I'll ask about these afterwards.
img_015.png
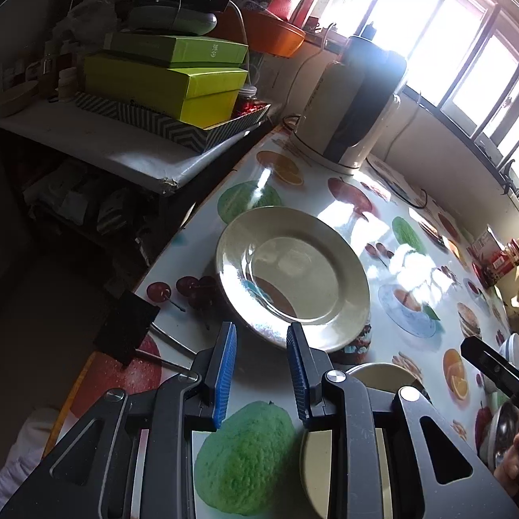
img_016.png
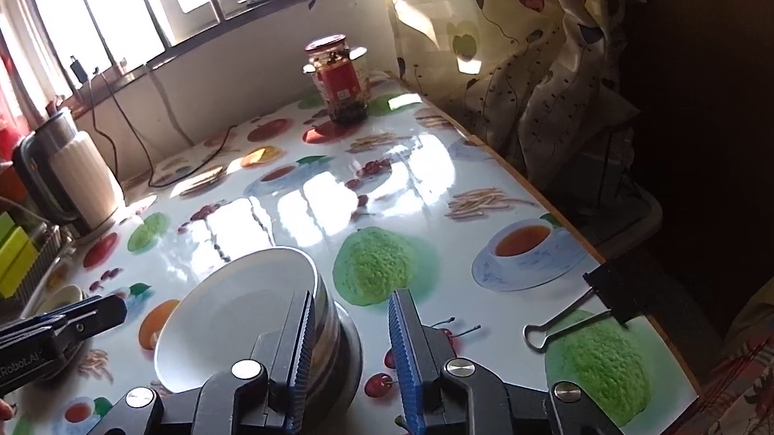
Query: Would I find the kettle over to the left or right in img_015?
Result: right
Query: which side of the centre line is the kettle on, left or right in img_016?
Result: left
